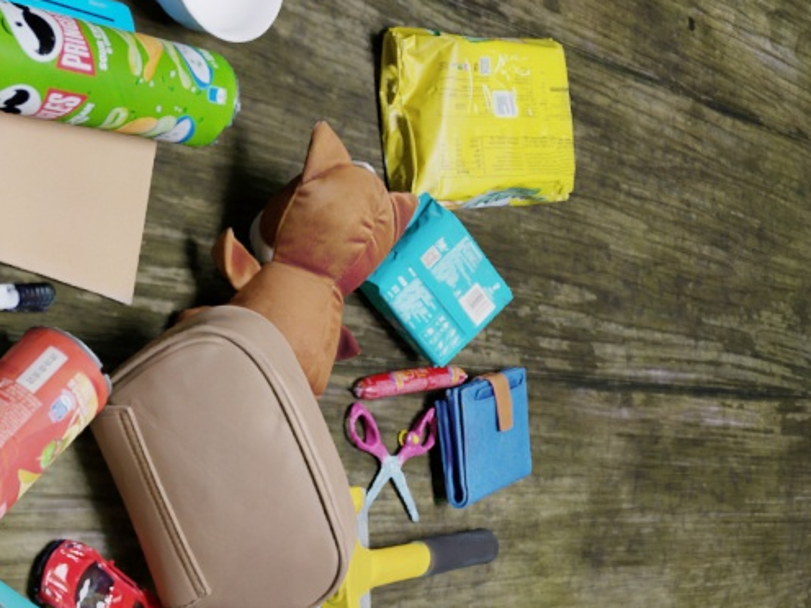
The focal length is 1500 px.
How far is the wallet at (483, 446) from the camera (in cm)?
132.0
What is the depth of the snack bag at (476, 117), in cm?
132.2
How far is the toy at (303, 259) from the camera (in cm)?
109.0
